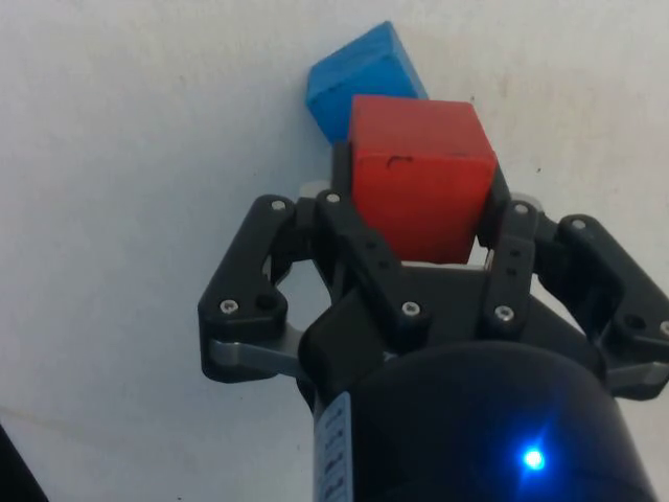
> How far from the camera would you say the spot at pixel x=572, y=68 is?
The spot at pixel x=572, y=68 appears at a camera distance of 34.4 centimetres.
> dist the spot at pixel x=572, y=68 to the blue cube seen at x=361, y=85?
The vector from the spot at pixel x=572, y=68 to the blue cube seen at x=361, y=85 has a length of 12.5 centimetres.
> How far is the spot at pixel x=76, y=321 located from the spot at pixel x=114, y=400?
Between the spot at pixel x=76, y=321 and the spot at pixel x=114, y=400, the distance is 8.1 centimetres.
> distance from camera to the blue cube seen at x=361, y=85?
The depth at the blue cube seen at x=361, y=85 is 29.9 centimetres.
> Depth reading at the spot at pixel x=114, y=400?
Measured from the camera, the spot at pixel x=114, y=400 is 50.3 centimetres away.
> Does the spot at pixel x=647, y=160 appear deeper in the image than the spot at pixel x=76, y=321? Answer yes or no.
no
